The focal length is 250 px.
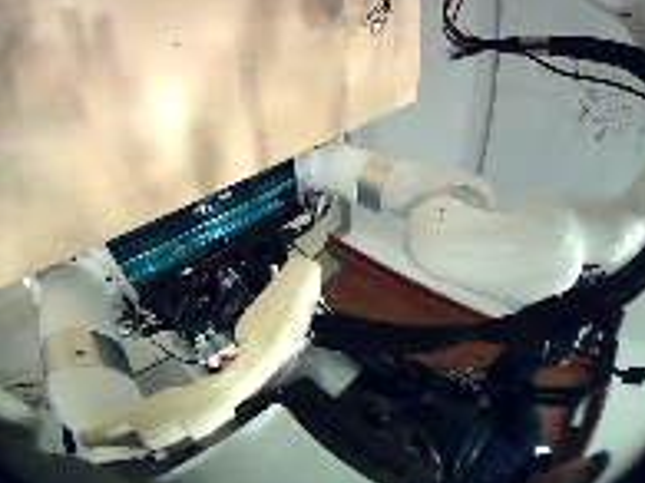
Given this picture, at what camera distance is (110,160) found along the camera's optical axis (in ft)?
0.644

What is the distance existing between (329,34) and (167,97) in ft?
0.877

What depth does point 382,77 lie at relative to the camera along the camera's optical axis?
1.475 feet

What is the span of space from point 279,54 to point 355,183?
8.99 inches

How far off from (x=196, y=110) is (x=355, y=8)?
33.4cm

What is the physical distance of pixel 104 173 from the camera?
0.198 m

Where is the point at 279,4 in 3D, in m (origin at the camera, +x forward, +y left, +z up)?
(0.215, 0.057, 0.289)

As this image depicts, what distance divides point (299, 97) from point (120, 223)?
291 mm

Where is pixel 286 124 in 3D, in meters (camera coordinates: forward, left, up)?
(0.331, 0.054, 0.165)

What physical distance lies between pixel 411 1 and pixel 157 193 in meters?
0.694

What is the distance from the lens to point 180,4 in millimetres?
147

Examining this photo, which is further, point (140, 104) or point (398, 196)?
point (398, 196)

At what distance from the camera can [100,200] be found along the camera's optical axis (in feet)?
0.687

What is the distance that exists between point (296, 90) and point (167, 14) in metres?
0.205

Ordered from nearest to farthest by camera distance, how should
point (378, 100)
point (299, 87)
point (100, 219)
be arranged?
1. point (100, 219)
2. point (299, 87)
3. point (378, 100)

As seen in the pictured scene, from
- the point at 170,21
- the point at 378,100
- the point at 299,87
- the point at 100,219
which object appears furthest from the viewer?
the point at 378,100

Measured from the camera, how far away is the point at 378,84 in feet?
1.484

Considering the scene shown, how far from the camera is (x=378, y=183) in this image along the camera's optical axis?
367 millimetres

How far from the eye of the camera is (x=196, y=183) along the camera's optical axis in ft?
0.924

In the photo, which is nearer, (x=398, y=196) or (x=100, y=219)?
(x=100, y=219)

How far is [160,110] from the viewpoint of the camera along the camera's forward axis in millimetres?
204

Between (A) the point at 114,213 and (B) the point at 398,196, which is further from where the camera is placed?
(B) the point at 398,196

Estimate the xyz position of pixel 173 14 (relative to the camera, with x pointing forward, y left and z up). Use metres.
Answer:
(0.150, 0.154, 0.204)
